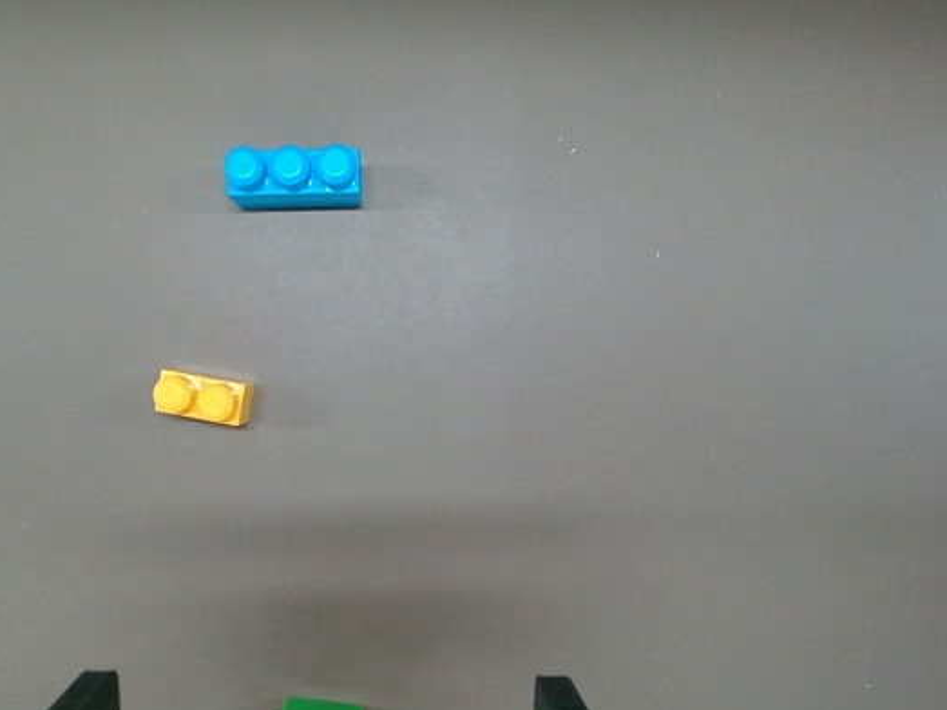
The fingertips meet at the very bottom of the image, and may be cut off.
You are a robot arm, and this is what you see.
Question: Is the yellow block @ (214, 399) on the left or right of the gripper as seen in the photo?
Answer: Hmm, left.

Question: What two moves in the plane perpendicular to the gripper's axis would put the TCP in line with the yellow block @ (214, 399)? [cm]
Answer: Shift 10.4 centimetres to the left and 5.1 centimetres up.

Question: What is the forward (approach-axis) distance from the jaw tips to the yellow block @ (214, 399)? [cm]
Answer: Roughly 34.1 centimetres ahead of the tips.

